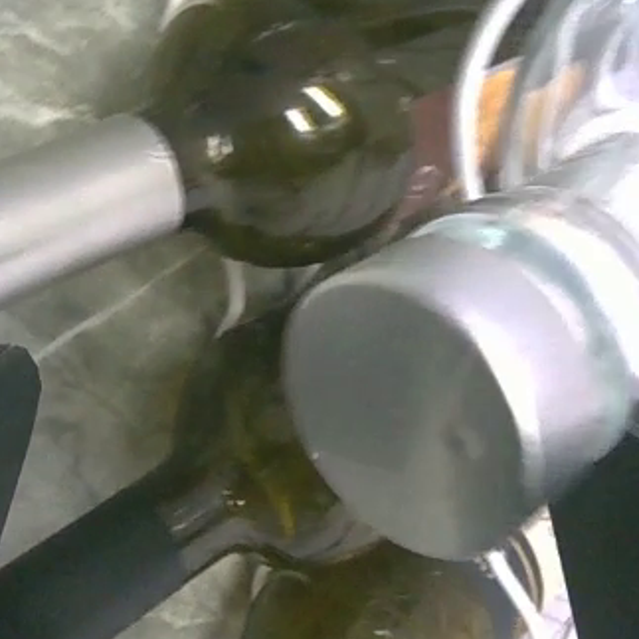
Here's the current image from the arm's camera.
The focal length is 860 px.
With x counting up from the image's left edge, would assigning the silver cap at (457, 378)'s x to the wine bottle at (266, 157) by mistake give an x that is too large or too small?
too large

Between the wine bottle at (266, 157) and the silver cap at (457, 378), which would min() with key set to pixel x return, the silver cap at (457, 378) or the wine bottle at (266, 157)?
the wine bottle

